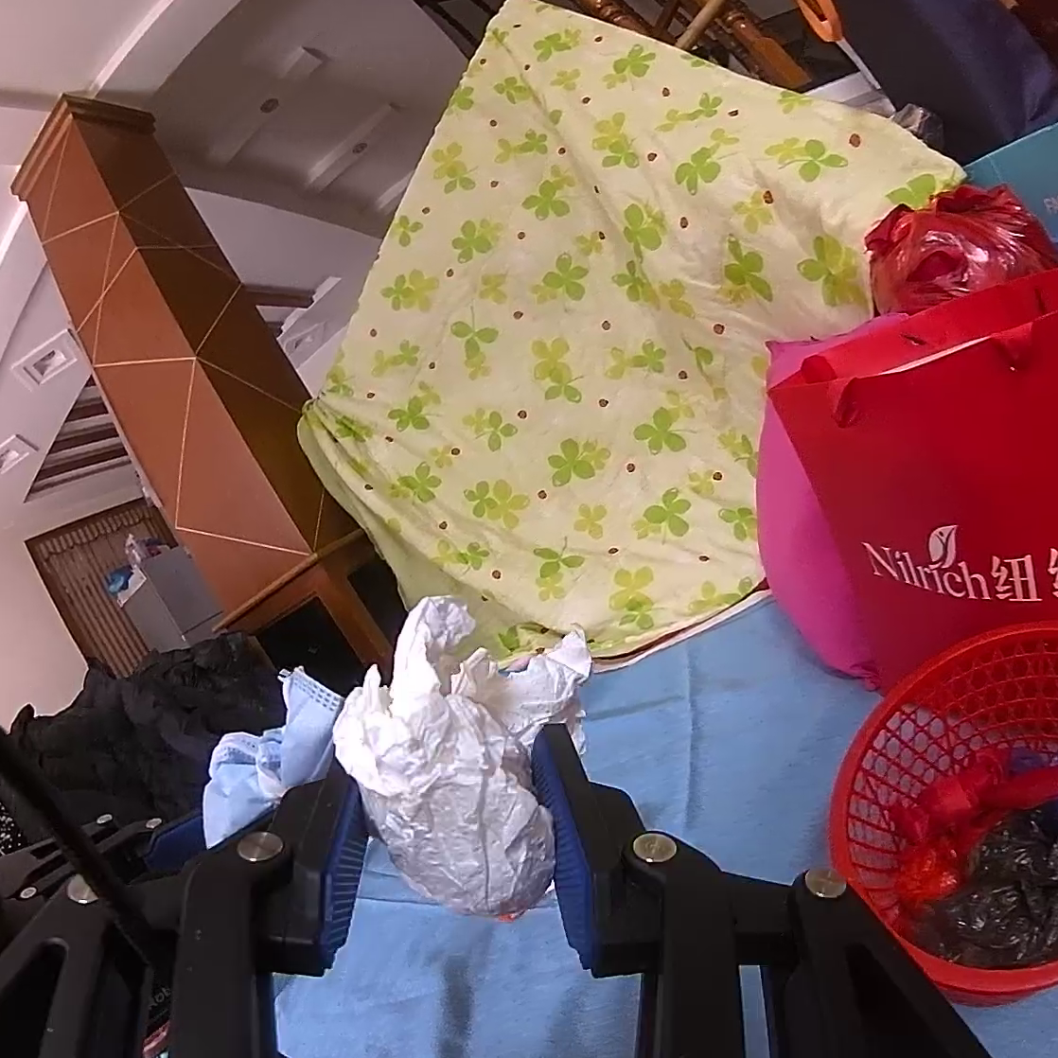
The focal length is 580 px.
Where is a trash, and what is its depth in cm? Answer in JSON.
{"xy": [436, 749], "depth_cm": 10.6}
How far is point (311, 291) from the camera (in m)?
4.003
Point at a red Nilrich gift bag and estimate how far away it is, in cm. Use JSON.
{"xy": [914, 433], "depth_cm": 25.8}
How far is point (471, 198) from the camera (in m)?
1.103
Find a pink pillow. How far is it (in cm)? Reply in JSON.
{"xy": [804, 570], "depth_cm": 55.2}
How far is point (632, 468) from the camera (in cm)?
112.6
